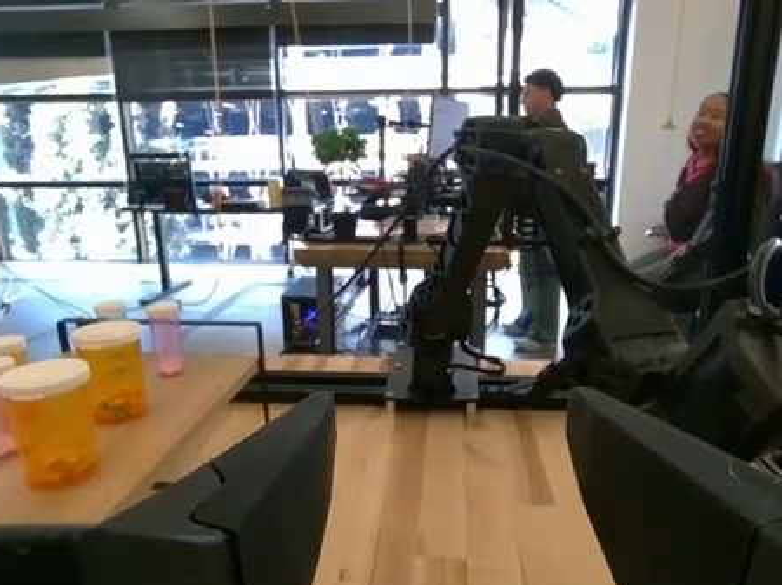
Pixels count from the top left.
Along the gripper's pointing direction, the white cap located at 35,381 lies ahead of the fingertips by 18.4cm.
Laterally, the white cap located at 35,381 lies away from the gripper tips by 21.4cm left.
